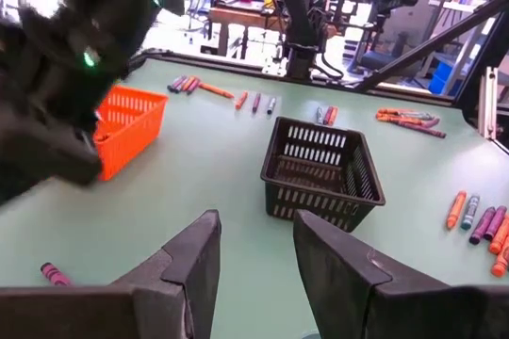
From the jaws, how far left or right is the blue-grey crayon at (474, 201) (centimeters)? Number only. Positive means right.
+32.2
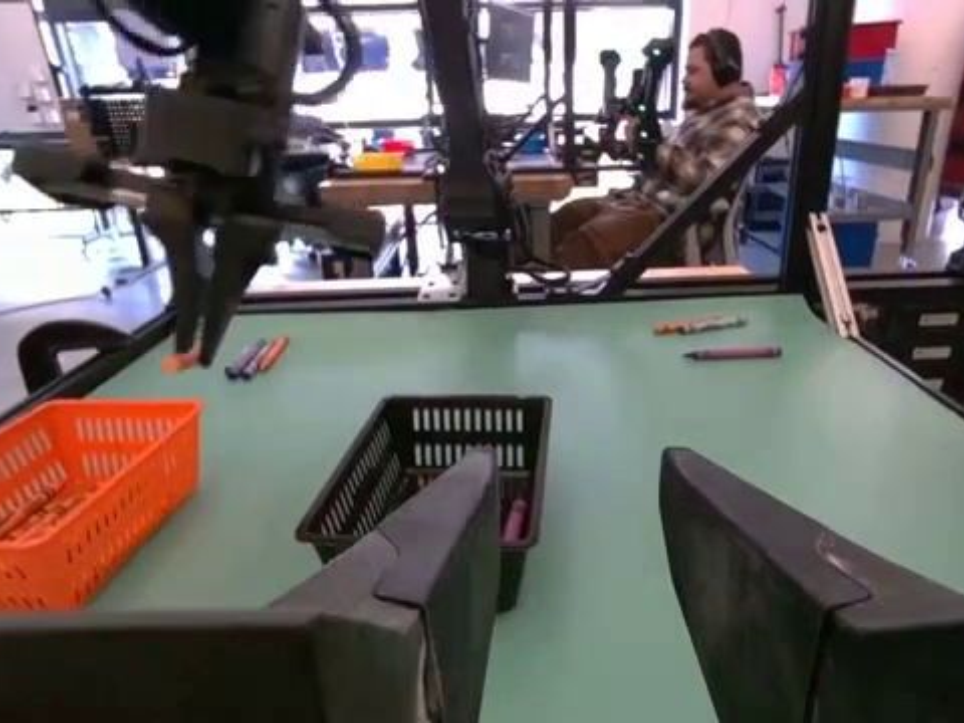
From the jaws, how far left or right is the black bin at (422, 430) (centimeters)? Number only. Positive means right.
-7.8
